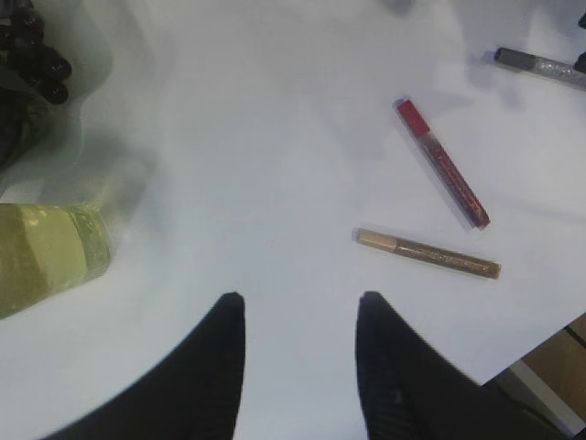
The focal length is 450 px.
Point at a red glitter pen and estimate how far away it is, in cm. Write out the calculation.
Pixel: (469, 203)
Opposite edges: (402, 103), (484, 227)
Size in the image = sqrt((484 - 402)^2 + (227 - 103)^2) = 149 px
Physical size: about 12.8 cm
Depth = focal length * physical size / size in the image = 450 * 12.8 / 149 = 38.7 cm
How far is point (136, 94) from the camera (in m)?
0.374
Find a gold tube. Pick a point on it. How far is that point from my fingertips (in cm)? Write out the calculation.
Where the fingertips would meet: at (302, 323), depth: about 12.0 cm
Gold tube: at (459, 261), depth: about 38.8 cm
Ahead = object depth - fingertip depth = 38.8 - 12.0 = 26.8 cm
Right of the fingertips: about 14.0 cm
Down from the fingertips: about 1.7 cm
Total distance = sqrt(ahead^2 + right^2 + down^2) = sqrt(26.8^2 + 14.0^2 + 1.7^2) = 30.3 cm
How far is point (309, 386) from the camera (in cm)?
38.3
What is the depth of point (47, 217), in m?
0.269
